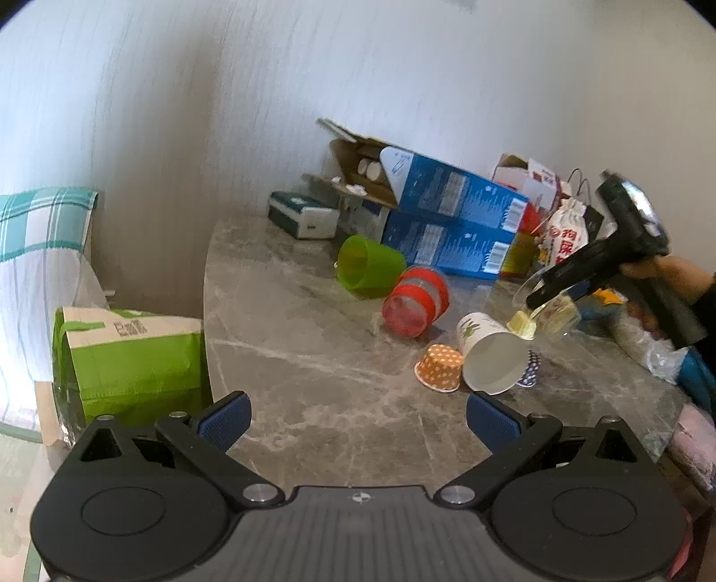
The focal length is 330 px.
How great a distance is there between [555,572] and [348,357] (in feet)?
0.975

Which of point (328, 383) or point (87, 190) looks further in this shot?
point (87, 190)

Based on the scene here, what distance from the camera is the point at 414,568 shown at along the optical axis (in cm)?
4.0

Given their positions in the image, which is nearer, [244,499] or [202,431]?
[244,499]

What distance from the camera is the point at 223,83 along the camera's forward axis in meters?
0.510

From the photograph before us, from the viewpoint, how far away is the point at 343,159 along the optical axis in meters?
0.686

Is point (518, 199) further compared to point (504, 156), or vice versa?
point (504, 156)

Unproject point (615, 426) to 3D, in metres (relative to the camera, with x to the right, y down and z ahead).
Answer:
(0.078, 0.033, 0.075)

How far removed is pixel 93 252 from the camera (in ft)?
1.854

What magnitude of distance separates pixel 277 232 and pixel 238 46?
41.8cm

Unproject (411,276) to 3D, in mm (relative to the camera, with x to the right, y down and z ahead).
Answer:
(64, -51, 391)

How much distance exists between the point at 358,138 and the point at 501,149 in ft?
1.657

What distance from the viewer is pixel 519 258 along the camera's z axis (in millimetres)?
728

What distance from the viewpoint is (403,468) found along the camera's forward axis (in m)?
0.223

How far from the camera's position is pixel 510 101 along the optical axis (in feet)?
2.471

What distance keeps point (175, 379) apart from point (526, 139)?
109.9 cm

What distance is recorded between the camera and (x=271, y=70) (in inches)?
20.90

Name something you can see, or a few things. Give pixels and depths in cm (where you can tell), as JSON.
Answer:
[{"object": "green cup", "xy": [369, 267], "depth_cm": 43.0}, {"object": "green bag", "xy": [130, 358], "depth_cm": 32.3}, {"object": "white paper cup", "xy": [490, 354], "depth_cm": 30.5}, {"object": "dark dotted cup", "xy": [530, 370]}, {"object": "red cup", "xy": [416, 307], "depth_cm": 35.9}, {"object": "orange dotted cup", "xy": [441, 367], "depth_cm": 30.5}]
